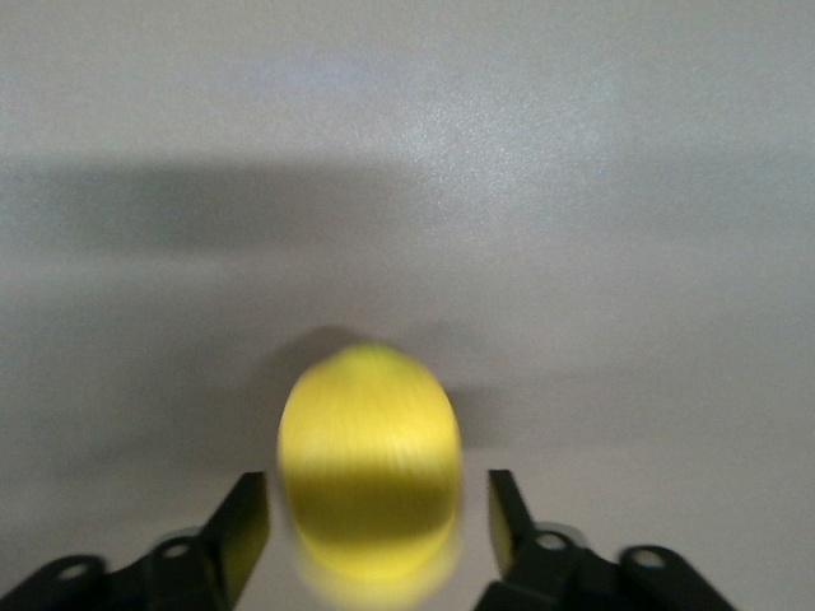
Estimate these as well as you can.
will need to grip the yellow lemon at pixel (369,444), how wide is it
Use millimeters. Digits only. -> 61
